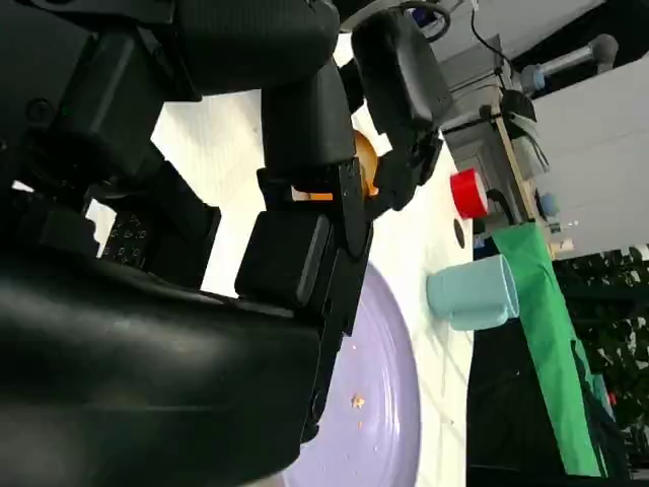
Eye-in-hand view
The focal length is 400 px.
> Depth to the point at <61, 99>, please. A rough figure will do.
6 cm.
> How far off is the point at <278, 122> from whoever took this picture? A rough figure will do.
10 cm.
> Answer this for the image: the point at <97, 45> closer to the camera than the point at <312, 241>?
Yep.
> Is the point at <28, 97> or the point at <298, 92> the nearer one?
The point at <28, 97>.
> Estimate depth: the point at <293, 108>. A rough figure will do.
10 cm.
> Length of the straight line joining the point at <28, 97> and the point at <293, 108>? A rough figure will do.
6 cm.
